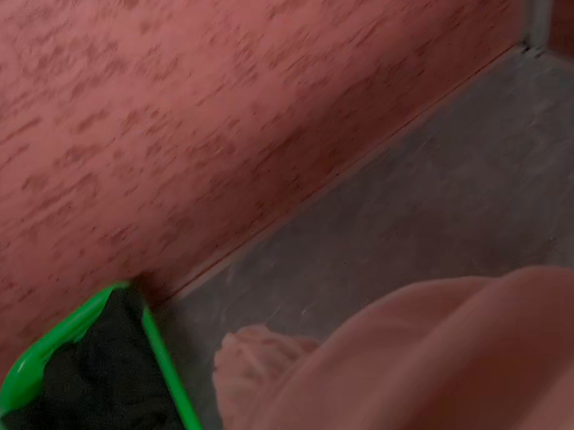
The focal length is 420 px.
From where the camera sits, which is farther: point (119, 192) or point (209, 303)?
point (209, 303)

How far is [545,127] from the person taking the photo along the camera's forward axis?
0.720 meters

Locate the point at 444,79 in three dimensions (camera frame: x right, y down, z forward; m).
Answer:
(0.299, -0.244, 0.835)

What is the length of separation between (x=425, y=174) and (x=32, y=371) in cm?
72.5

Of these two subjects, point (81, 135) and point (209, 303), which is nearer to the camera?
point (81, 135)

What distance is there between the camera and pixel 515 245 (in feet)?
2.037

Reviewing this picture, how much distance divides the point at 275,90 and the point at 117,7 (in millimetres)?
254

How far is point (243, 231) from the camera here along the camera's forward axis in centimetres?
78.9

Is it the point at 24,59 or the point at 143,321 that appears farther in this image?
the point at 143,321

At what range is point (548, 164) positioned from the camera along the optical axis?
0.679m

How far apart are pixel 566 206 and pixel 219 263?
0.552 meters

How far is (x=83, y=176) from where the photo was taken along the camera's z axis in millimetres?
568

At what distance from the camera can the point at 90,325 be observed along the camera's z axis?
68.4cm

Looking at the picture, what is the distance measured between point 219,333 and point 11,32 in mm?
488

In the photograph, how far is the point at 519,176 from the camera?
0.683 metres

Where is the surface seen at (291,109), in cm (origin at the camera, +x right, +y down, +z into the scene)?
(0.4, -16.0, 68.5)

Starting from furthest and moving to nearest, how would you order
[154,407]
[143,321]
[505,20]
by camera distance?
1. [505,20]
2. [143,321]
3. [154,407]

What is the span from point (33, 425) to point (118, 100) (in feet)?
1.434

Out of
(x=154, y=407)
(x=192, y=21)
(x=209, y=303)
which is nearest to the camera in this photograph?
(x=192, y=21)

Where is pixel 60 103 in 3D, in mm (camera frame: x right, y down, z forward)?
(-283, -129, 500)

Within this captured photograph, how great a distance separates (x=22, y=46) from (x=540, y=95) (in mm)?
798

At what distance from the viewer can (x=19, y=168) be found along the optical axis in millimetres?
519

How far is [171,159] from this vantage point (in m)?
0.623
